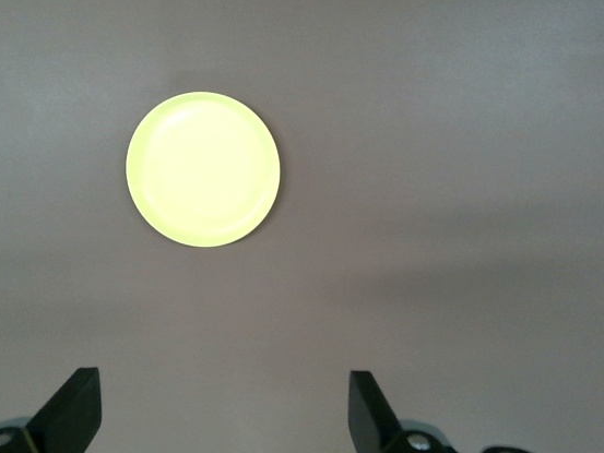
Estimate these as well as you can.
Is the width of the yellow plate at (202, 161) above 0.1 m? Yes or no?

yes

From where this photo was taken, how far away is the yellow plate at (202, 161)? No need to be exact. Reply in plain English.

The camera's distance to the yellow plate at (202, 161) comes out to 0.52 m.

